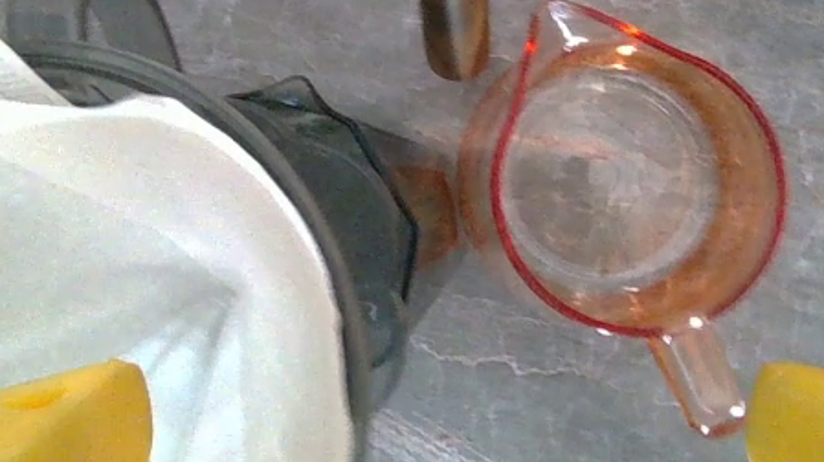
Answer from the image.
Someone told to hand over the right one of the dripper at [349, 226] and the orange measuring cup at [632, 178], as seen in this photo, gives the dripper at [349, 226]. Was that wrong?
Yes

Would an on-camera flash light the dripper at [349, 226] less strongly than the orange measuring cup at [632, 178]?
No

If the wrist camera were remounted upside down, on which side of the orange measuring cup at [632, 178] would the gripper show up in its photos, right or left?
Right

